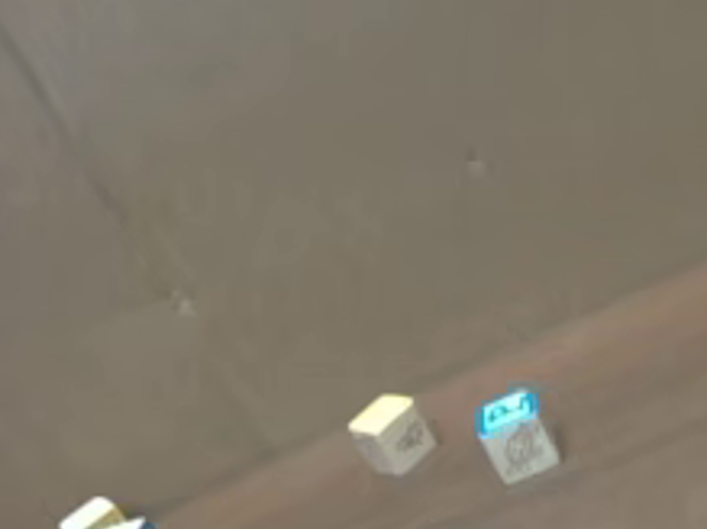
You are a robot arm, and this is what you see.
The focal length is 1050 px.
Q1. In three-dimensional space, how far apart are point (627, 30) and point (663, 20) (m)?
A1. 0.020 m.

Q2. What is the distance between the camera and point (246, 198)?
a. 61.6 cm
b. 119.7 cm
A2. a

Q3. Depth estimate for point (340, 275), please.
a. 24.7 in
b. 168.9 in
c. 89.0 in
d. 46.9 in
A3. a

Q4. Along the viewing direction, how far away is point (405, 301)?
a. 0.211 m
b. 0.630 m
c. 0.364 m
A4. b

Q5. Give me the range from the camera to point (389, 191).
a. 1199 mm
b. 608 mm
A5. b

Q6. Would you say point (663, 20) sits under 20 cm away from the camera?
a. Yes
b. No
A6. b

